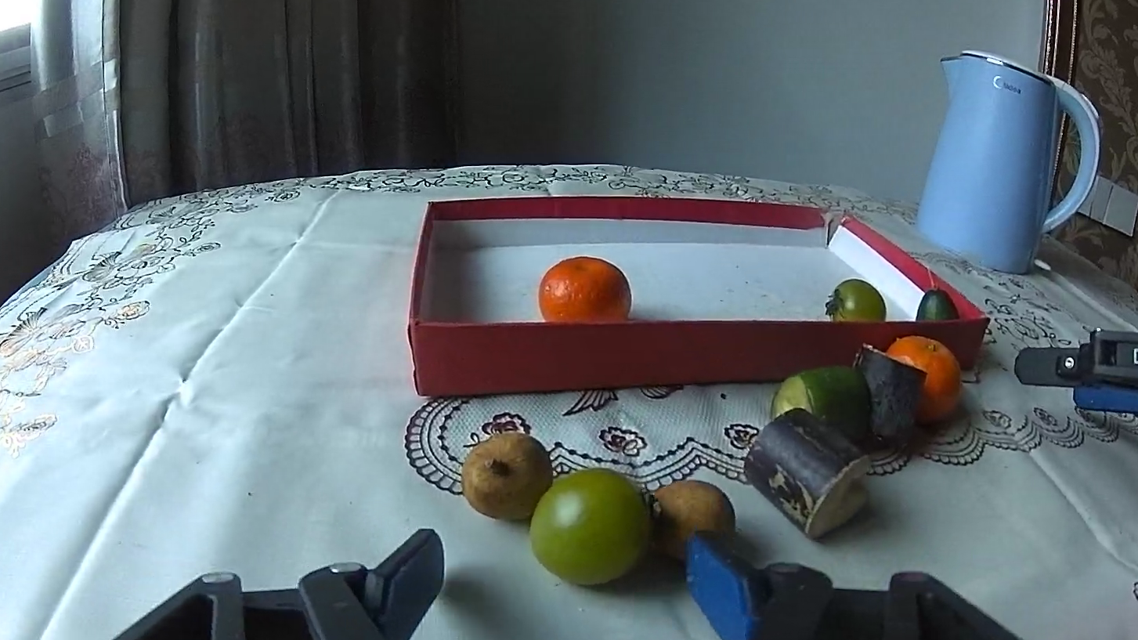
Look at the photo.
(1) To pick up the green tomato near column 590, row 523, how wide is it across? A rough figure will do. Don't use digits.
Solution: Three centimetres
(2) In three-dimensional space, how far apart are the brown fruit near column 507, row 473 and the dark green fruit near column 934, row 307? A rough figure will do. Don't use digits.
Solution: Twenty-six centimetres
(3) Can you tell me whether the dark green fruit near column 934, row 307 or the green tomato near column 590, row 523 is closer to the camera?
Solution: The green tomato
